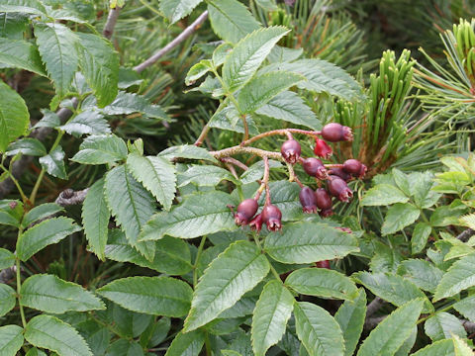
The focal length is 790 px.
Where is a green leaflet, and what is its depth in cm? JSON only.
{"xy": [193, 218], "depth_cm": 29.5}
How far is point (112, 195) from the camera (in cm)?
30.0
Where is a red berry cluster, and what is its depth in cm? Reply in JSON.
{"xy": [313, 170], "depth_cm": 30.7}
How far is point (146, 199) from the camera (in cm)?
30.4
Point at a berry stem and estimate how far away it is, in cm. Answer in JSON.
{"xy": [281, 133], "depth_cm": 31.4}
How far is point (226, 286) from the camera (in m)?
0.283
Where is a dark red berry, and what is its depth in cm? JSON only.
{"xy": [336, 133], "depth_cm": 30.9}
